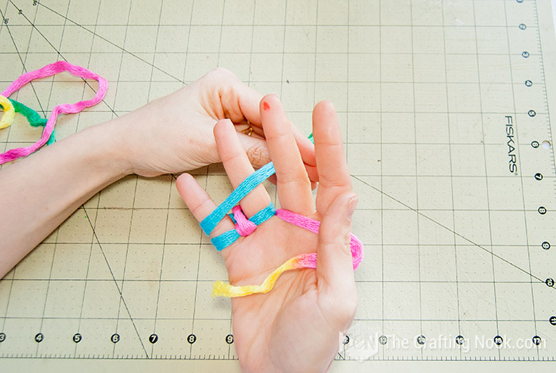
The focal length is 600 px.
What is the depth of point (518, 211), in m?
0.437
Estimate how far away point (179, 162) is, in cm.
41.9
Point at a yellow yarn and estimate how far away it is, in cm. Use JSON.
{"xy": [252, 288], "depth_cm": 35.9}
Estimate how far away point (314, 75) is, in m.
0.469
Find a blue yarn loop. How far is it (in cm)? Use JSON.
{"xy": [234, 201], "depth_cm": 37.5}
